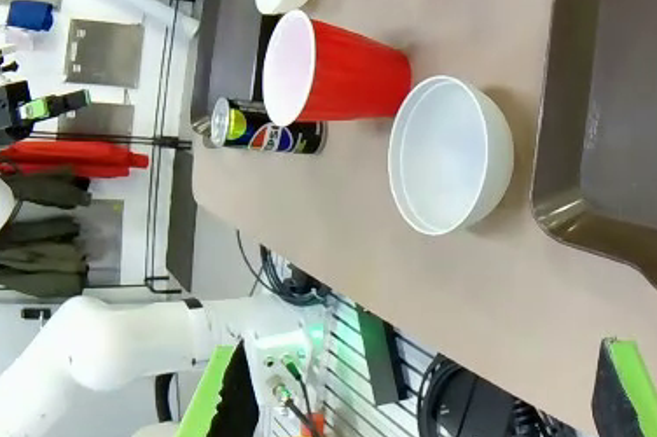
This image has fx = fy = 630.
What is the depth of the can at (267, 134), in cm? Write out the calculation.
Physical size ≈ 12.2 cm
Edges: (212, 120), (321, 148)
Size in the image = sqrt((321 - 212)^2 + (148 - 120)^2) = 113 px
Depth = focal length * physical size / size in the image = 630 * 12.2 / 113 = 68.0 cm
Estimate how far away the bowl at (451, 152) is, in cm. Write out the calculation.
Physical size ≈ 11.2 cm
Edges: (450, 77), (450, 233)
Size in the image = 233 - 77 = 156 px
Depth = focal length * physical size / size in the image = 630 * 11.2 / 156 = 45.2 cm
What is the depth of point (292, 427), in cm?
95.8
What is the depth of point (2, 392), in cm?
74.2
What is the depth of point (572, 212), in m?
0.391
